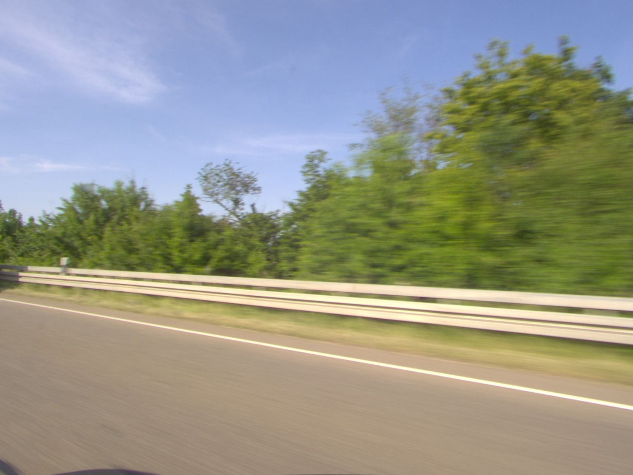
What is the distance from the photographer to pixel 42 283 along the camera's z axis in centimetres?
1348

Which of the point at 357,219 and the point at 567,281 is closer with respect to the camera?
the point at 567,281

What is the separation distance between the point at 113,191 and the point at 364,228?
50.7ft

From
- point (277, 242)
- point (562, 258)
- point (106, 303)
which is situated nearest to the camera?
point (562, 258)

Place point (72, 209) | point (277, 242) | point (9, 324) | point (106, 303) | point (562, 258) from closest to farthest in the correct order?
point (562, 258) < point (9, 324) < point (106, 303) < point (72, 209) < point (277, 242)

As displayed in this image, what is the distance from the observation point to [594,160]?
8.31m

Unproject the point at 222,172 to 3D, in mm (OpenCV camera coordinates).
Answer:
(-7994, -5248, 33293)

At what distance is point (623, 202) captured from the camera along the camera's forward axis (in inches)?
304

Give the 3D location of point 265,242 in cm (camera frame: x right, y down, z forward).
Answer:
(-403, 35, 3100)

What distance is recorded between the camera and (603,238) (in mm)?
7566

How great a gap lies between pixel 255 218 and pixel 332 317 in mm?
23655

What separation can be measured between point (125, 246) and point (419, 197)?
11784mm

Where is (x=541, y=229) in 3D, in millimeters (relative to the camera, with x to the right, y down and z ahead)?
(4962, -174, 8435)

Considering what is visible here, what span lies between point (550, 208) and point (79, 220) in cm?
2058

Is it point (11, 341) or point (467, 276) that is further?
point (467, 276)

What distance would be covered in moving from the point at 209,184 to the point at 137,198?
434 inches

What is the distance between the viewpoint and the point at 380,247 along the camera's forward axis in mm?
10199

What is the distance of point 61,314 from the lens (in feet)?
30.2

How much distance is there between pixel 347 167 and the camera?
42.7 feet

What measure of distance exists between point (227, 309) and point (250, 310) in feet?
2.12

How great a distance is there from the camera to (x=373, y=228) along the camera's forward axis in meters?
10.1

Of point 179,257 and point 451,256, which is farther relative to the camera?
point 179,257

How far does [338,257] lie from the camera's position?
10671 mm
